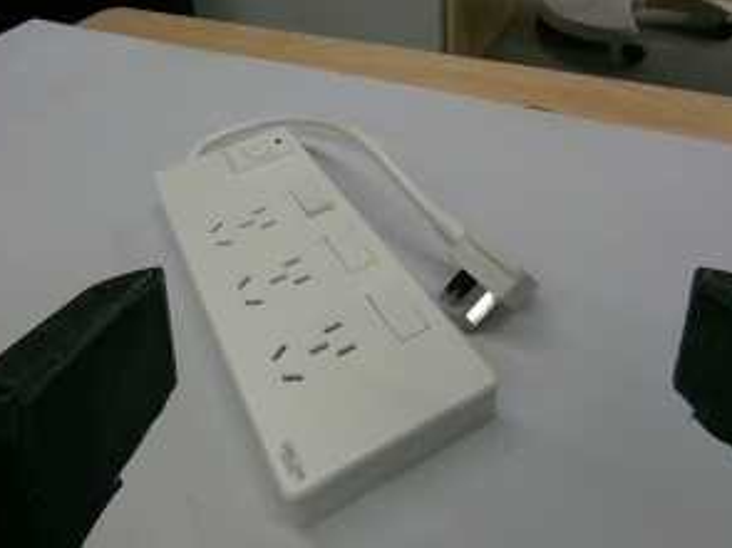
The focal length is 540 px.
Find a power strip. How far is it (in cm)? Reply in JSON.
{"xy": [366, 380], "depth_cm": 20.2}
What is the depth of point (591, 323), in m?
0.240
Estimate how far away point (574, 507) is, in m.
0.186
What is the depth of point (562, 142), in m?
0.339
